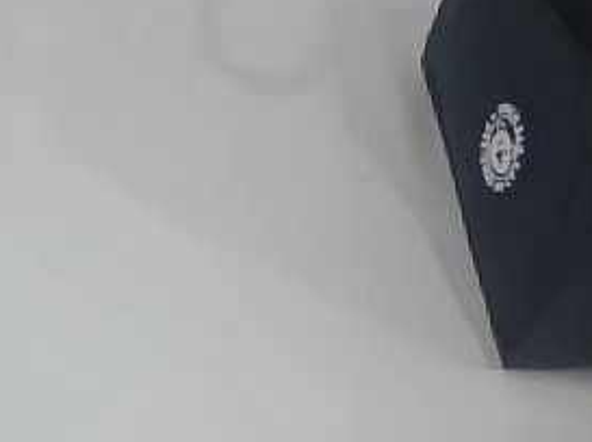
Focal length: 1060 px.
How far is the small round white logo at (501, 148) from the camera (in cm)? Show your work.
Actual span ~ 3.4 cm
Endpoints: (492, 188), (513, 104)
Span in pixels = sqrt((513 - 492)**2 + (188 - 104)**2) = 87 px
Distance = focal length * actual span / span in pixels = 1060 * 3.4 / 87 = 41.4 cm
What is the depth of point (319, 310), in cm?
45.3
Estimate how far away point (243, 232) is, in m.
0.480
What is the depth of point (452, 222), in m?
0.487
